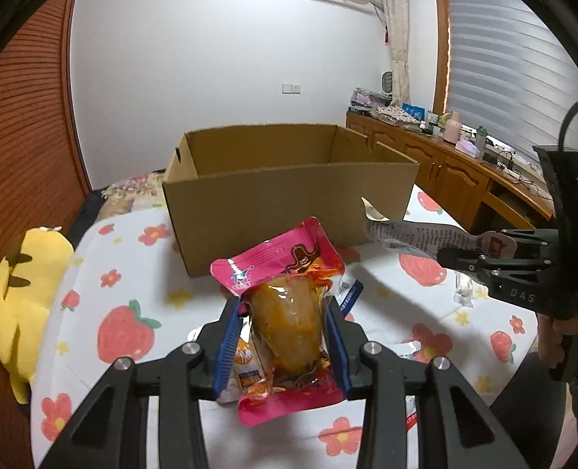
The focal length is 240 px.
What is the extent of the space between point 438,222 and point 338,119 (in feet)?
6.795

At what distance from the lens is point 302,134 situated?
1.413 feet

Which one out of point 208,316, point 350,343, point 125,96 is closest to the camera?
point 350,343

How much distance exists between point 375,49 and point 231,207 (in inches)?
100.68

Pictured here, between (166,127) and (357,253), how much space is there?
1.951 metres

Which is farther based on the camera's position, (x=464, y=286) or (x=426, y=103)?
(x=426, y=103)

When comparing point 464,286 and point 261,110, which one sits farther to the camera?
point 261,110

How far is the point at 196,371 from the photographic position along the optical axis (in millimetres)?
66

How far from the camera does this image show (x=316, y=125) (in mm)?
428

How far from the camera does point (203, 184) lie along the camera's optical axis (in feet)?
0.642

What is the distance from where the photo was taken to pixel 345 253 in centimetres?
30.7

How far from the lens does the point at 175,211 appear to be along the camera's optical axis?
202 mm

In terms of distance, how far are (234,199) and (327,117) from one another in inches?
86.43

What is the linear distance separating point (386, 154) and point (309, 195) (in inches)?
6.93

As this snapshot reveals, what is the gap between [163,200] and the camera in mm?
951

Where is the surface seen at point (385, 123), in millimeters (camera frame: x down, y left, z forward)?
(-899, -780, 1640)

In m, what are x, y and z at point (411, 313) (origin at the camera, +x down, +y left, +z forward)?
(0.087, -0.136, 0.227)

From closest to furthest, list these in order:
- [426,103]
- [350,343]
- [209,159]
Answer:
[350,343] < [209,159] < [426,103]

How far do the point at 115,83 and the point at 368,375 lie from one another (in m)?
2.210

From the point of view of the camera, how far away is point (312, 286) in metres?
0.115

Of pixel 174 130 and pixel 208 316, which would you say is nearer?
pixel 208 316

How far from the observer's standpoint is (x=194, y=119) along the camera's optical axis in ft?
5.526

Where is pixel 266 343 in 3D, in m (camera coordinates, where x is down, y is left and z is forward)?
(0.049, 0.010, 0.097)
